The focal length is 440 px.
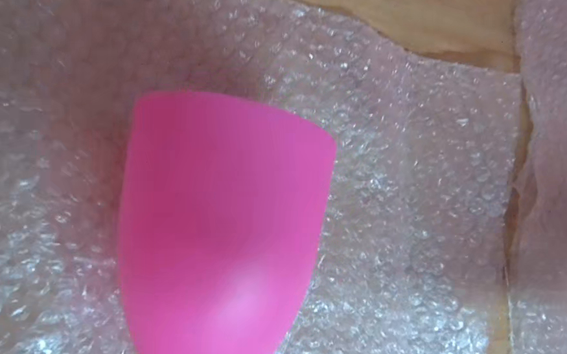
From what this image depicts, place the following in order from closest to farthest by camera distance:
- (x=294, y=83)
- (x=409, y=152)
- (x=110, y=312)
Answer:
(x=110, y=312)
(x=294, y=83)
(x=409, y=152)

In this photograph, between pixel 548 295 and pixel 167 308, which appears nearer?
pixel 167 308

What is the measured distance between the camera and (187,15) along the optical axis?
0.743ft

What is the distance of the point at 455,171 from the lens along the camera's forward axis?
0.287 meters

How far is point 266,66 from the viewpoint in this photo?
241mm

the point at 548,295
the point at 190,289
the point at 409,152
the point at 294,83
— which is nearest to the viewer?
the point at 190,289

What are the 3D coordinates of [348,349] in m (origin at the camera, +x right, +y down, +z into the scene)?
(0.036, 0.091, 0.240)

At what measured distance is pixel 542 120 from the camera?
1.077 ft

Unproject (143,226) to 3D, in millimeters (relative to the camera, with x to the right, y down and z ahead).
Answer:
(-49, 16, 150)

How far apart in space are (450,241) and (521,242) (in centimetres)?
6.3

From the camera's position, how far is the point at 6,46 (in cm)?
18.9

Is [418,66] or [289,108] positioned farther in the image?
[418,66]

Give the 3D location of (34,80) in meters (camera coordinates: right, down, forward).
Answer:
(-0.110, -0.039, 0.192)

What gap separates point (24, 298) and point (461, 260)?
247 millimetres

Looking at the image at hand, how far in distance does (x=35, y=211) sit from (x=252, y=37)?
0.135m

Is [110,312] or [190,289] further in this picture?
[110,312]

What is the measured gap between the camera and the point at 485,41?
313 mm

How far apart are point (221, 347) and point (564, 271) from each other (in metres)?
0.283

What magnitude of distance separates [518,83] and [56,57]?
0.295 m

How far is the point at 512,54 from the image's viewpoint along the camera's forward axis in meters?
0.323

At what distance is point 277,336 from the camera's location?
6.30 inches

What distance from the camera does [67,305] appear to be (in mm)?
184

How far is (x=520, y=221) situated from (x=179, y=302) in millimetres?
257
